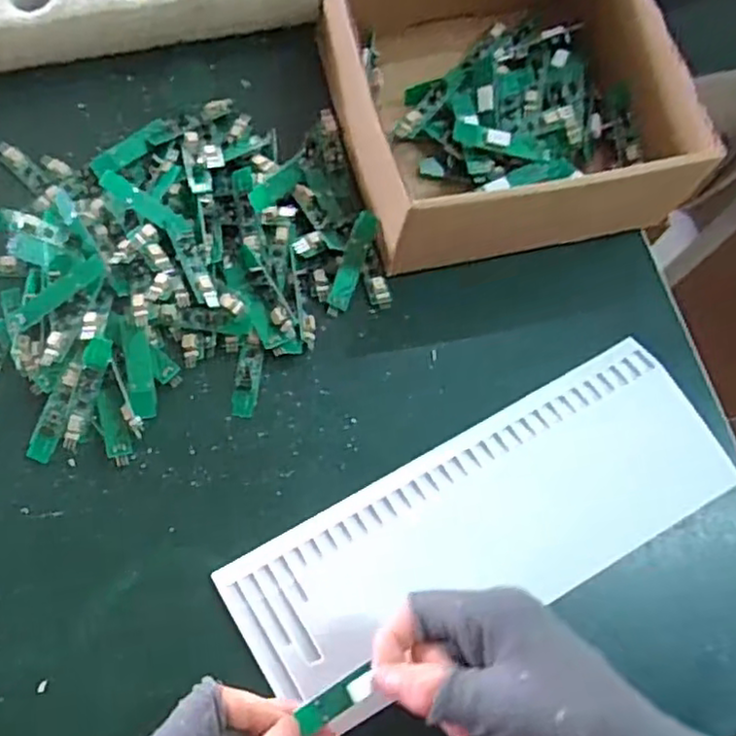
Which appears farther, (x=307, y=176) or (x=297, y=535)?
(x=307, y=176)

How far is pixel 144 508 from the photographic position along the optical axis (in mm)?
374

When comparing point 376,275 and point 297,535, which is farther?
point 376,275

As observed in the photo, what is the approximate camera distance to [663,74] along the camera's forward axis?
19.14 inches

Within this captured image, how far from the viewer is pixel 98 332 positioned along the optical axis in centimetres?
38.4

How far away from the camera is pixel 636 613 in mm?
394

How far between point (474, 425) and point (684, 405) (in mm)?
129

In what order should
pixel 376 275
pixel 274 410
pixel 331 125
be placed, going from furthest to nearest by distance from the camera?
pixel 331 125
pixel 376 275
pixel 274 410

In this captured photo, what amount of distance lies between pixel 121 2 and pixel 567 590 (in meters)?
0.477

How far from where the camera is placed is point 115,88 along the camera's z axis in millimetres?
490

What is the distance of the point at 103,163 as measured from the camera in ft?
1.494

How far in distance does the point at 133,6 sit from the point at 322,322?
0.843ft

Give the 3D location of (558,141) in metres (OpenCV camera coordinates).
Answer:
(0.121, -0.144, 0.493)

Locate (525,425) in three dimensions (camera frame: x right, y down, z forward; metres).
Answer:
(0.093, 0.037, 0.426)

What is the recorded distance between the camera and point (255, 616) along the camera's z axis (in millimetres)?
354

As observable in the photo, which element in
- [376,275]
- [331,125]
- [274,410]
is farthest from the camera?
[331,125]

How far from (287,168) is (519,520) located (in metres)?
0.266

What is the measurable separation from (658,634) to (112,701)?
0.308 metres

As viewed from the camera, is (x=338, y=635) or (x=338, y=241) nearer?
(x=338, y=635)

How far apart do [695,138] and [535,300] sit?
0.128m

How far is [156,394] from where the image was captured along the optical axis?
39.7 centimetres

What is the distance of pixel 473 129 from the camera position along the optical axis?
48.2 cm

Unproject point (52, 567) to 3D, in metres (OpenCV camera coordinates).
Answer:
(-0.180, 0.113, 0.353)
